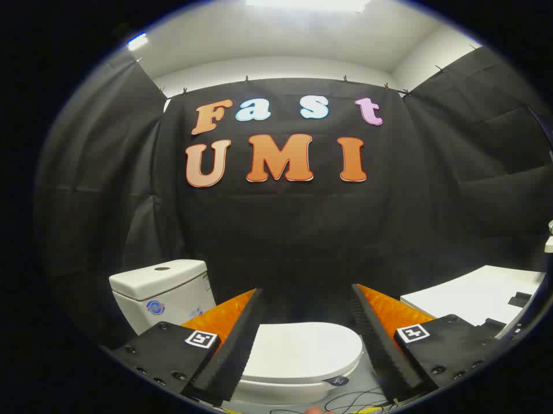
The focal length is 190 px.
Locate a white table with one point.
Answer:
(478,296)

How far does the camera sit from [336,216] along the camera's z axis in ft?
3.545

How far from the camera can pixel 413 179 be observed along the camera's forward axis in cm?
105.4

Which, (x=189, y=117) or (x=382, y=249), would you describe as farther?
(x=189, y=117)

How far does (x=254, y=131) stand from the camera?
46.34 inches

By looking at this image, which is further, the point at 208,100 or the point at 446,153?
the point at 208,100

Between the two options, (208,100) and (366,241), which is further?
(208,100)

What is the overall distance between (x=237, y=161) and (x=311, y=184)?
49.2cm

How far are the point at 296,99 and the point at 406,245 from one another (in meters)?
1.430

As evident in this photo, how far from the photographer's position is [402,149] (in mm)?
1090

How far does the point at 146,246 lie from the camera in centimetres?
105.9

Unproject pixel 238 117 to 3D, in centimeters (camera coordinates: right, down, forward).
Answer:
(-29.9, -73.7, 120.1)

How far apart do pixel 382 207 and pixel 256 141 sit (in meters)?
0.952

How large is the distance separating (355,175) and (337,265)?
0.662m

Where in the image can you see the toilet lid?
(303, 351)

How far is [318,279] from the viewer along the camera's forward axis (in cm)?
104.2

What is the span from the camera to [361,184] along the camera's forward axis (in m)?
1.099

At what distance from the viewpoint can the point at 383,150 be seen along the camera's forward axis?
3.654ft

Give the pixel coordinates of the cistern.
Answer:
(162, 290)

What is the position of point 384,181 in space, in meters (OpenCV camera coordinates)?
(0.703, -0.204, 1.090)
